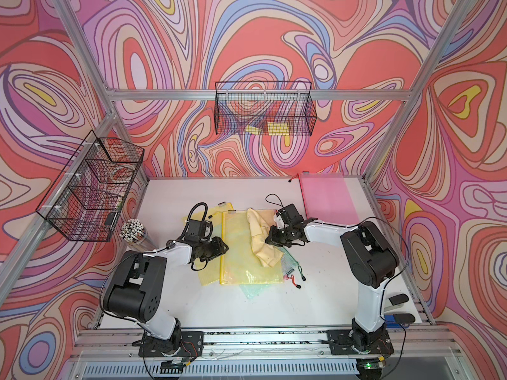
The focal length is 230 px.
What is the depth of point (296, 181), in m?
1.229
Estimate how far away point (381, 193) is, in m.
1.160
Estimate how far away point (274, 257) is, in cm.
92.1
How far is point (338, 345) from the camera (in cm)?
74.2
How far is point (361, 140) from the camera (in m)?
1.104
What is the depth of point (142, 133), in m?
1.061
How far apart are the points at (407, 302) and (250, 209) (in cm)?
67.2
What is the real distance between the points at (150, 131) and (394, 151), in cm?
111.2
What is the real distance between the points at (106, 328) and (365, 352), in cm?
85.7
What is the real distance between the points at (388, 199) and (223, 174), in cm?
82.2
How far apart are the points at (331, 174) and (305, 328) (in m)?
0.791
